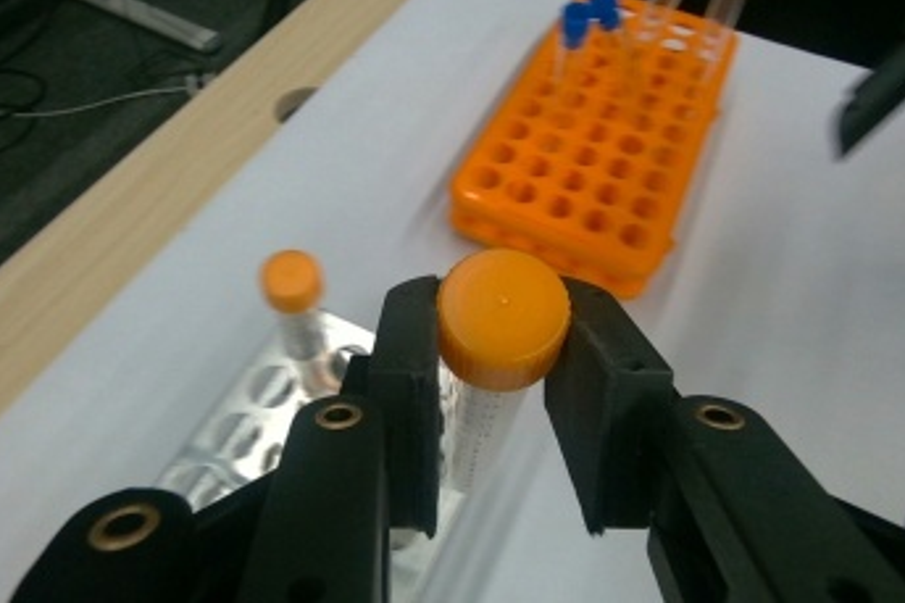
- Up or down in the image: which way must the orange cap located at (x=501, y=293) move to reach the orange rack located at (x=574, y=172)?
= up
- With respect to the orange rack located at (x=574, y=172), where is the orange cap located at (x=501, y=293) in depth from the camera: closer or farther?
= closer
- is a 4.3 cm opening between the fingers too small for the orange cap located at (x=501, y=293)? Return a boolean.
= false
